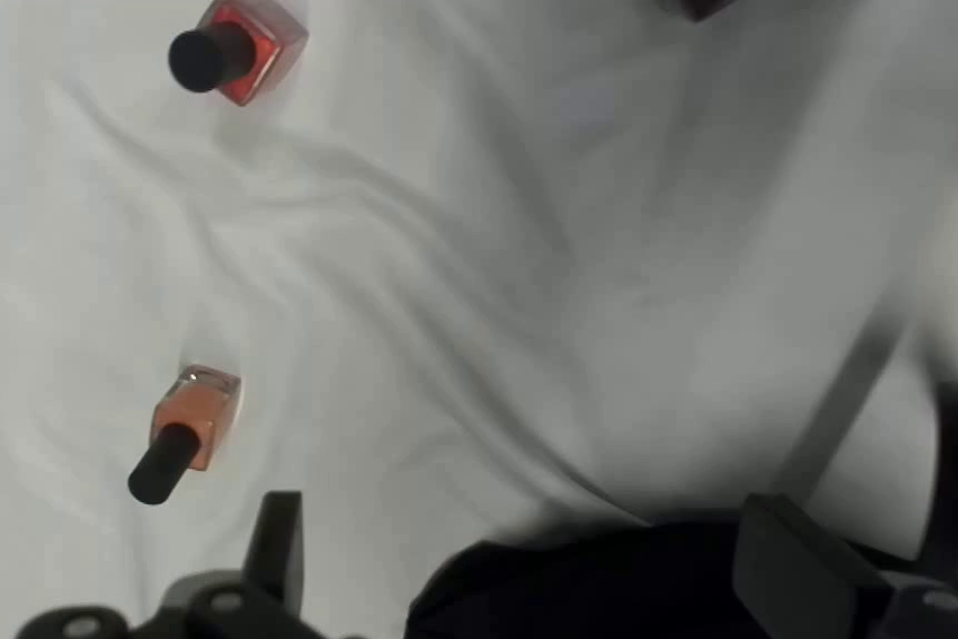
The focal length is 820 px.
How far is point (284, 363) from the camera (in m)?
0.364
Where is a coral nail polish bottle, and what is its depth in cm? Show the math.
Location: (194, 413)
Endpoints: (152, 421), (215, 452)
Apparent size = sqrt((215 - 152)**2 + (452 - 421)**2) = 70 px
Real size ~ 2.8 cm
Depth = focal length * real size / apparent size = 820 * 2.8 / 70 = 32.8 cm
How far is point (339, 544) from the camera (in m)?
0.406
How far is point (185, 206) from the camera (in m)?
0.336
